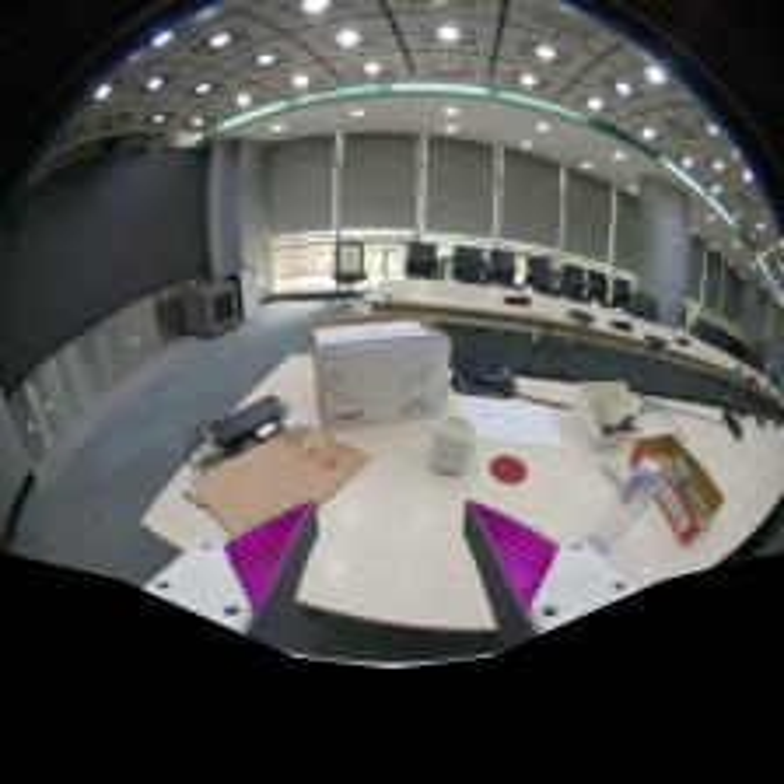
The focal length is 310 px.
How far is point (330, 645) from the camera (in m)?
0.84
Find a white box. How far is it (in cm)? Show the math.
Pixel: (379, 369)
Endpoints: (315, 380), (444, 367)
Size in pixels = sqrt((444 - 315)^2 + (380 - 367)^2) = 130 px
Physical size ≈ 30.5 cm
Distance from the camera = focal length * physical size / size in pixels = 310 * 30.5 / 130 = 72.7 cm
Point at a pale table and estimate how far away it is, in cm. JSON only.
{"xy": [386, 526], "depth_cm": 51.1}
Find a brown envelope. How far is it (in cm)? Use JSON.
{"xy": [274, 477], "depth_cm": 59.4}
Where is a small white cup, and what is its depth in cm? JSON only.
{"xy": [453, 446], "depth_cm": 58.9}
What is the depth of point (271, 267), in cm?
485.8
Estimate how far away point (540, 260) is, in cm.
458.1
